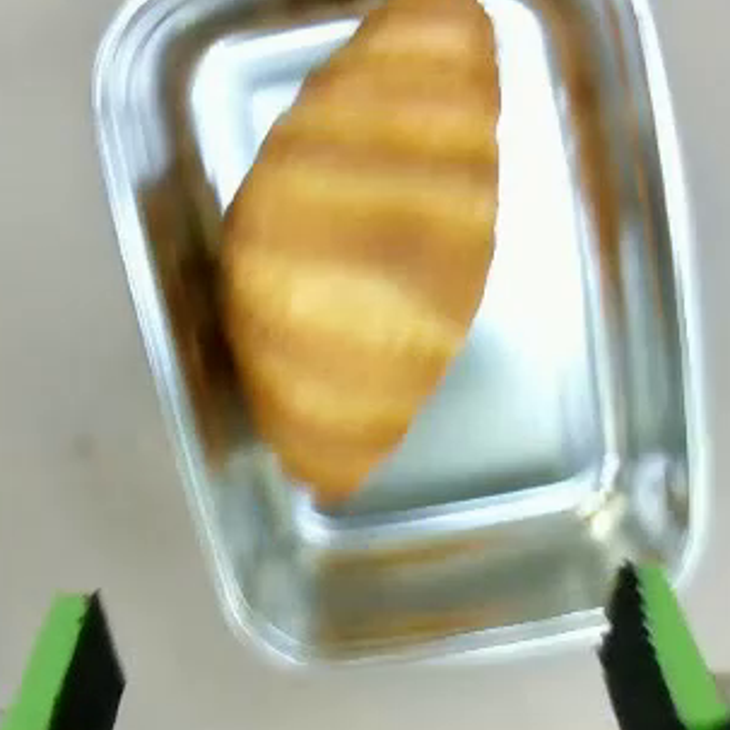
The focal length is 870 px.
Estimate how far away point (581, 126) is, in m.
0.229
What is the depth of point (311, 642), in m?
0.236
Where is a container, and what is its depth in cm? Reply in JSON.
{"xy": [550, 463], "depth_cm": 26.5}
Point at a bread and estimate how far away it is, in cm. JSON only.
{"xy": [357, 234], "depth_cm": 20.5}
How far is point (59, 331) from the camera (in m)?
0.266
